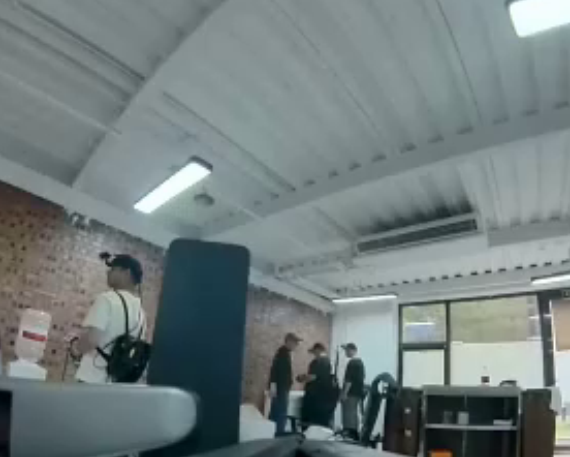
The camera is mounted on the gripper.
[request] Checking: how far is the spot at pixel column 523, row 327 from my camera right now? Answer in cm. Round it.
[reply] About 408 cm from the camera.
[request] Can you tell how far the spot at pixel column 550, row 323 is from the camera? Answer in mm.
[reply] Looks like 3824 mm.
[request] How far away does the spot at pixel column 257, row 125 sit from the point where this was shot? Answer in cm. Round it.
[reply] 253 cm.
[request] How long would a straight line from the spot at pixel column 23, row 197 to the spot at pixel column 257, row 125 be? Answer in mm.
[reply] My estimate is 2551 mm.
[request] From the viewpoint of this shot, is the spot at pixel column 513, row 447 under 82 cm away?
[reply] no
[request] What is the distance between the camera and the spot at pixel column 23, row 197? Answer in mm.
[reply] Close to 2788 mm.
